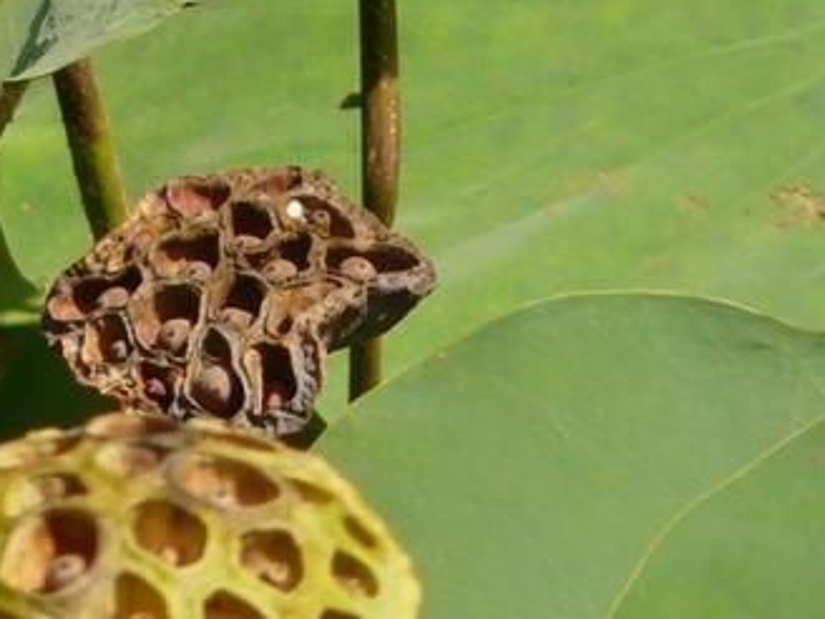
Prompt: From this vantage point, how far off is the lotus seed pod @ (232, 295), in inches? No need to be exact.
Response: Looks like 38 inches.

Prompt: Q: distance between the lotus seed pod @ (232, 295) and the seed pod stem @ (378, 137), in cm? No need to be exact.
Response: I'd say 12 centimeters.

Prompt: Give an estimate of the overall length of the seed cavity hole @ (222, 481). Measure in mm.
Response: 21 millimeters or so.

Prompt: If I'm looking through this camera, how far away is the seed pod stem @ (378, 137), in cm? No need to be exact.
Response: Estimated at 107 centimeters.

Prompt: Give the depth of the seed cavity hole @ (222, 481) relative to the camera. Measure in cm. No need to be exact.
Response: About 81 centimeters from the camera.

